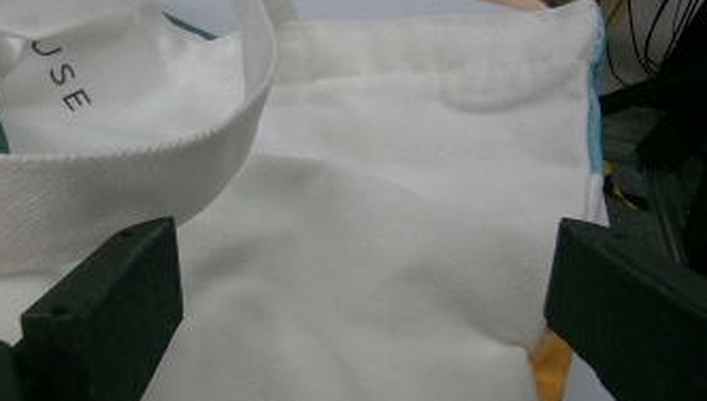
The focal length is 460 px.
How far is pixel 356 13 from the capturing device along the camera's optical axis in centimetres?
34.8

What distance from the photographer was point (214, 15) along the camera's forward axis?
0.320 meters

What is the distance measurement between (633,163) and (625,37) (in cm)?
39.6

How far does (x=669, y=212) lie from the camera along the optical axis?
1147 mm

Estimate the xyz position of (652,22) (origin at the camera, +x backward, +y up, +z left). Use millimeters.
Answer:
(-1397, 513, -860)

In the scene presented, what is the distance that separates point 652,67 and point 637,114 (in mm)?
155

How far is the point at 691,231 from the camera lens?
105.9 centimetres

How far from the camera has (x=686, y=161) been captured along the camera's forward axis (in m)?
1.277

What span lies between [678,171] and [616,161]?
0.153 meters

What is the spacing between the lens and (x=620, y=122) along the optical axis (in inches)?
54.07

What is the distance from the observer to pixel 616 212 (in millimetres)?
1151

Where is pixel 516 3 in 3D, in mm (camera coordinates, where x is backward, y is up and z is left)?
(-440, 182, -149)

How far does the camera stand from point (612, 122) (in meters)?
1.368

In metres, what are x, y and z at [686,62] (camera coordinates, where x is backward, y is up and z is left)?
(-1.087, 0.307, -0.743)

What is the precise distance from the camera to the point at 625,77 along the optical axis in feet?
4.781
